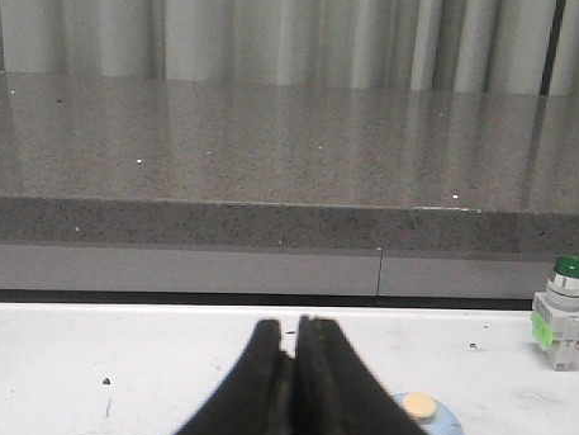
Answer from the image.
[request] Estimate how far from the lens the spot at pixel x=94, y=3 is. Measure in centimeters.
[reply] 106.2 centimeters
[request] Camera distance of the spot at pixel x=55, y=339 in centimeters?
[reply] 48.1 centimeters
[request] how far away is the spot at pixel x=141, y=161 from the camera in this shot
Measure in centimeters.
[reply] 60.5 centimeters
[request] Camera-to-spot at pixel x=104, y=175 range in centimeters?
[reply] 55.7 centimeters
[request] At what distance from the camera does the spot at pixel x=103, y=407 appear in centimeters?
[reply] 40.8 centimeters
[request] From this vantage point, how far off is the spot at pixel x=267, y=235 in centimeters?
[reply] 51.7 centimeters
